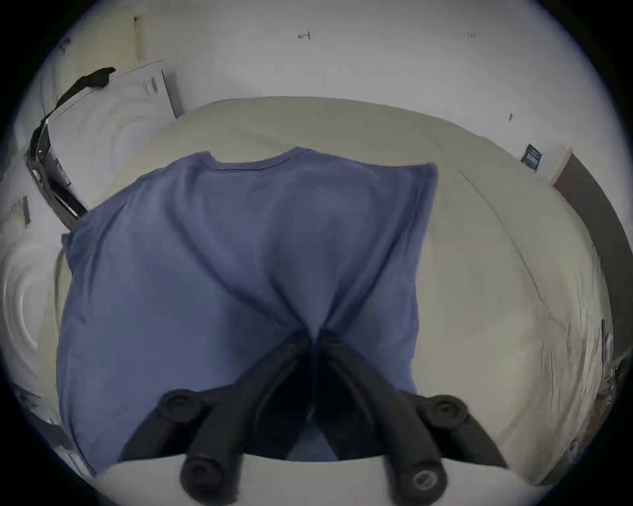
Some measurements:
I want to know how far the surface at (377, 262) is from the camera. (in inches) Number only.
5.5
i need the depth for the surface at (216, 303)
(in inches) Number only.
4.8
Work out how far the surface at (431, 230) is from the camera's viewpoint. (in inches) Number only.
6.4
Can you tell if the surface at (313, 156) is closer to the camera than the surface at (281, 199)? Write 1 for yes and 0 for no.
0
what is distance of the surface at (241, 130) to the camera
(in inches) Number only.
11.5
Camera-to-surface at (432, 203) range? (in inches) Number only.
7.2
